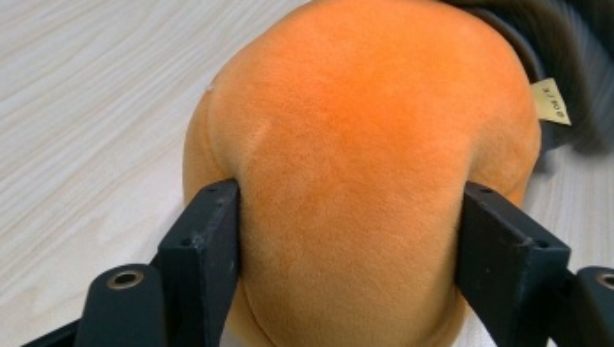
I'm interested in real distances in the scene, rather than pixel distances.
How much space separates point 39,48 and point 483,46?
0.288 metres

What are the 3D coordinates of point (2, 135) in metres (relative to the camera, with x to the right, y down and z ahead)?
(-0.169, -0.021, 0.213)

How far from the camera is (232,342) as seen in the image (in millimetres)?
152

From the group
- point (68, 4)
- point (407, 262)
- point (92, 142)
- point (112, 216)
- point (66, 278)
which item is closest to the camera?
point (407, 262)

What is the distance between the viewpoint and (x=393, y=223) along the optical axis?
81 mm

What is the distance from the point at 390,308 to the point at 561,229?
0.164 m

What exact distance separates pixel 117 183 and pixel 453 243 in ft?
0.565

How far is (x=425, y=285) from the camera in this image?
3.28 inches

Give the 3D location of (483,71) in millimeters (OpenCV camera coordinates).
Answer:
(45, -26, 97)

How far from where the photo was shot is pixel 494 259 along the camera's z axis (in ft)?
0.243

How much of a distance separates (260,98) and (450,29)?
0.053 metres

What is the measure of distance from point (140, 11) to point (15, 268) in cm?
21.9

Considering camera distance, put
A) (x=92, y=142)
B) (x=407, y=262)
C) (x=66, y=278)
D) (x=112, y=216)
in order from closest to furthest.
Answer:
(x=407, y=262)
(x=66, y=278)
(x=112, y=216)
(x=92, y=142)

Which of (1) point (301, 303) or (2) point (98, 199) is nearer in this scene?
(1) point (301, 303)

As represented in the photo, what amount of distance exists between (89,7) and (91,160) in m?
0.165

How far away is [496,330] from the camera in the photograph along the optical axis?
7.2 centimetres

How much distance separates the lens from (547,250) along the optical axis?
0.063 metres

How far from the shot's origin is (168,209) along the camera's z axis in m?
0.190

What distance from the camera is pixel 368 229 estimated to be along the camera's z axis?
8.1cm

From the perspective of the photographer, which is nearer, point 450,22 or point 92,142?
point 450,22

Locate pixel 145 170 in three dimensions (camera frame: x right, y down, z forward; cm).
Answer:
(-8.6, -0.1, 20.4)

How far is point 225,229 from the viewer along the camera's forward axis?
81mm

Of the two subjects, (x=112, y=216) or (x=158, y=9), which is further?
(x=158, y=9)
